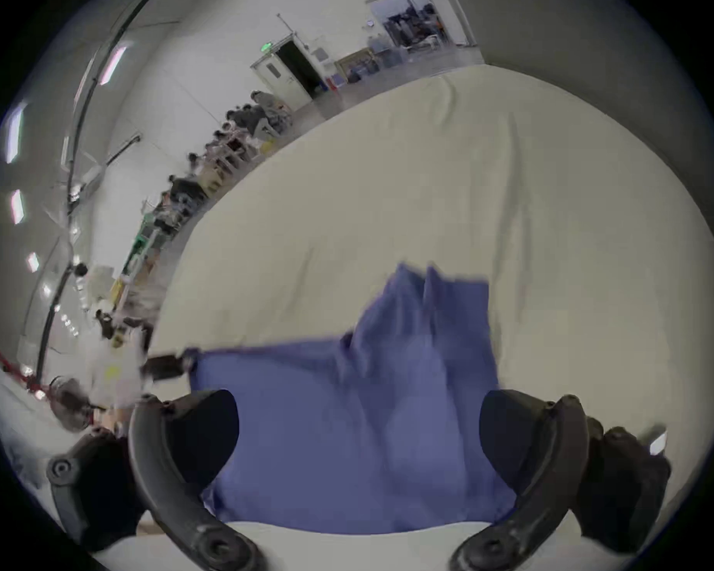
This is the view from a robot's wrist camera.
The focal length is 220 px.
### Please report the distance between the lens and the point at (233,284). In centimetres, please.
49.9 centimetres.

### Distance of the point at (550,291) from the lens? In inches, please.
6.8 inches.

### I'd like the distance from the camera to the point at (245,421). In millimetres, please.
287 millimetres.

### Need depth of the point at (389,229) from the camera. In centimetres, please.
32.1 centimetres.

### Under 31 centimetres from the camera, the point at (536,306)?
Yes.

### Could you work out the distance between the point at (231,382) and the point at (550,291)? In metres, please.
0.496 metres.

